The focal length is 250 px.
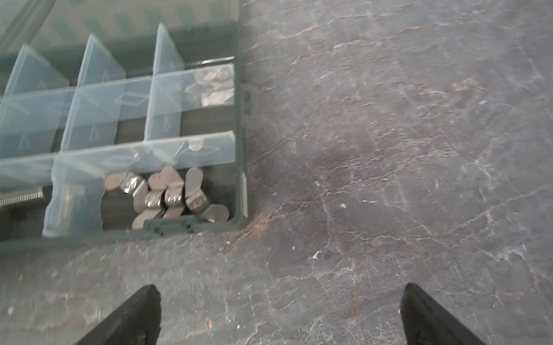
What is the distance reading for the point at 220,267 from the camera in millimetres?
222

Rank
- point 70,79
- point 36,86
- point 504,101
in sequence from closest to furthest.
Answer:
point 504,101 → point 36,86 → point 70,79

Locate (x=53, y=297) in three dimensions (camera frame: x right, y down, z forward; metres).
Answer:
(-0.197, 0.103, 0.230)

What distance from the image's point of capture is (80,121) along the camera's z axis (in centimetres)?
23.0

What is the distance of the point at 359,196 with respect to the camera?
0.750 ft

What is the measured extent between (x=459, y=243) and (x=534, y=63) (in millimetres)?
205

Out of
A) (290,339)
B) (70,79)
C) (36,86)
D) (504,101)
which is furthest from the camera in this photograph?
(70,79)

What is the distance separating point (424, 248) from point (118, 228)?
0.893ft

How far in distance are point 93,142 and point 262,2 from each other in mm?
256

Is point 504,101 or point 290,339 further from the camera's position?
point 504,101

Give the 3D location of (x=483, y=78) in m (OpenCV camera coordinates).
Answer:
(0.216, -0.092, 0.253)

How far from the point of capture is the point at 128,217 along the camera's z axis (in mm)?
243

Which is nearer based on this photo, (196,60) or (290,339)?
(290,339)

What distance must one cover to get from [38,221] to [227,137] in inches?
8.49

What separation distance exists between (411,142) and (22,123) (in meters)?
0.383

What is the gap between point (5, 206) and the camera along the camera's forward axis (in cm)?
24.6

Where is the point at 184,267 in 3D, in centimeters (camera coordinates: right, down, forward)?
(-8.0, 7.7, 22.6)

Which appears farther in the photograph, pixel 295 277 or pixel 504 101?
pixel 504 101

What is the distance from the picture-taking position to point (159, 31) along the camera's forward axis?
0.796 feet

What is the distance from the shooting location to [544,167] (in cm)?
21.9

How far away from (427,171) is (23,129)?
0.393m

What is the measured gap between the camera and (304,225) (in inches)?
8.88

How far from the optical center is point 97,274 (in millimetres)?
233
